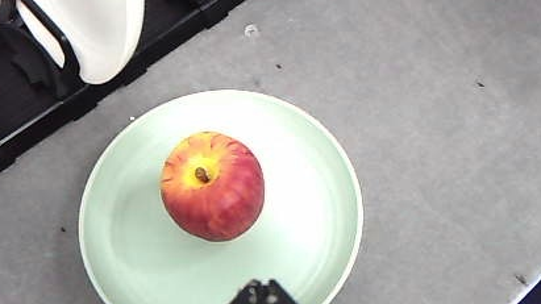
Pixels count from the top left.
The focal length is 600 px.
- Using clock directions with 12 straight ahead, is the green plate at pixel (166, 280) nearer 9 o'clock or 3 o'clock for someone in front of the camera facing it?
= 3 o'clock
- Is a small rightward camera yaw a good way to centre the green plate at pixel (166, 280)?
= no
